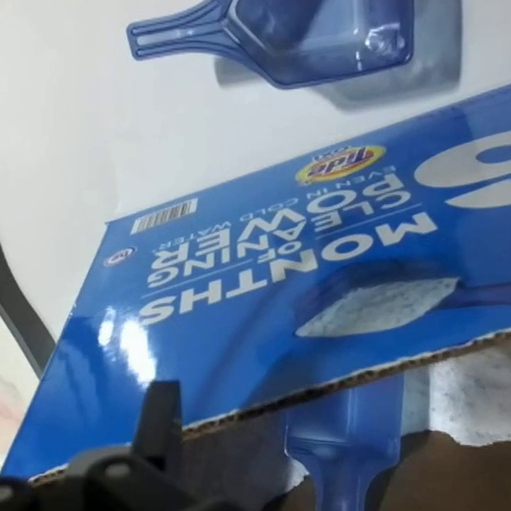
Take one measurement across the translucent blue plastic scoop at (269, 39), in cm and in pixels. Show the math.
Real span ≈ 13.2 cm
Opposite edges: (129, 39), (412, 39)
Span in the image = 412 - 129 = 283 px
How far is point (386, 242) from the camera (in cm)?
24.9
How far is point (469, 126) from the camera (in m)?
0.335
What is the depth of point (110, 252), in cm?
36.0
